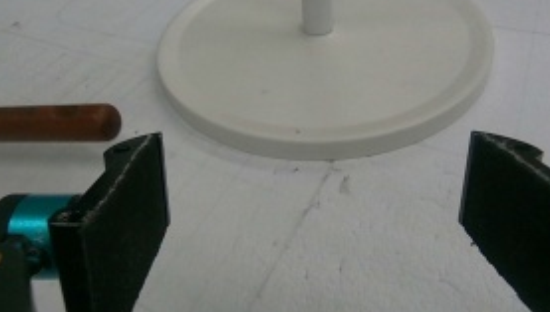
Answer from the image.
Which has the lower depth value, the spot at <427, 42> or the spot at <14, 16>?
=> Going with the spot at <427, 42>.
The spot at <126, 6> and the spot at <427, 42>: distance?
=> Somewhere around 9.4 in.
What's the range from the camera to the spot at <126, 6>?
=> 13.6 in.
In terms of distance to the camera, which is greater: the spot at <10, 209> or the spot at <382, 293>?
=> I'd go with the spot at <382, 293>.
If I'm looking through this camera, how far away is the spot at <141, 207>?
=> 3.4 in from the camera.
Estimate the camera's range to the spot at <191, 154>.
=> The camera is 8.8 in from the spot at <191, 154>.
